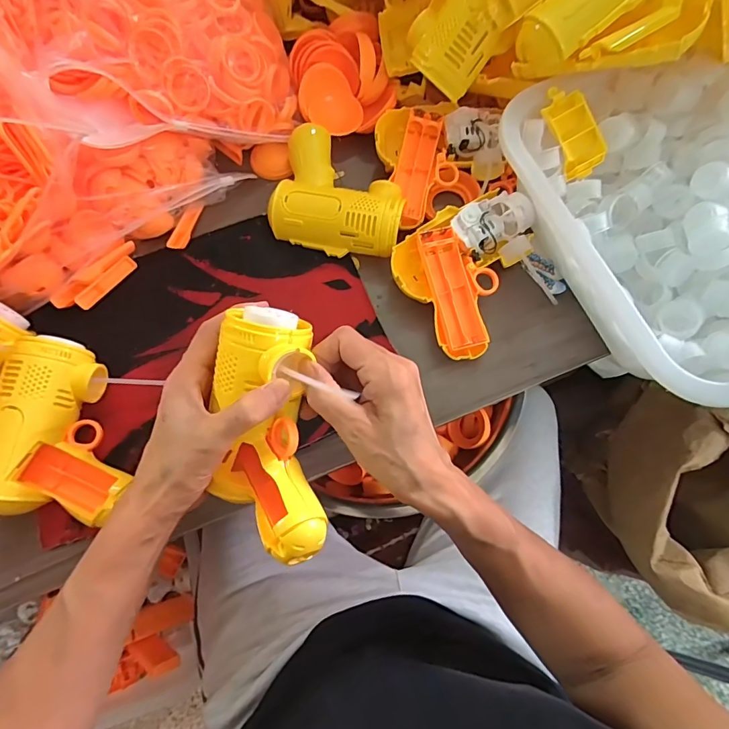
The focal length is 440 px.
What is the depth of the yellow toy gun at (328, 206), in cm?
42.0
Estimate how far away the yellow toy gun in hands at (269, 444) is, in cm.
28.0
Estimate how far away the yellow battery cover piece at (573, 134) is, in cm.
37.2
